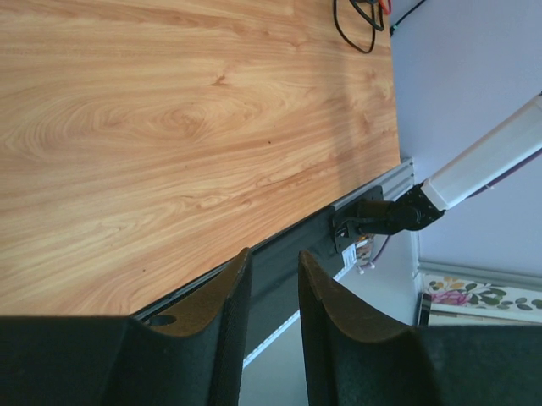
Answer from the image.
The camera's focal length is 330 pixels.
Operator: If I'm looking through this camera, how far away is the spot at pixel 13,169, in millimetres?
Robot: 237
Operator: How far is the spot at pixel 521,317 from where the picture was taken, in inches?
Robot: 34
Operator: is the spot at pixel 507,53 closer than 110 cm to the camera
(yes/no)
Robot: Yes.
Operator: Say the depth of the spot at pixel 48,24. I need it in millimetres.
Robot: 249
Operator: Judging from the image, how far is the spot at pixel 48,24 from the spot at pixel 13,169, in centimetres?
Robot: 11
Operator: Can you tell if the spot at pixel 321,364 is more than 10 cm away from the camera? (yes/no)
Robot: No.
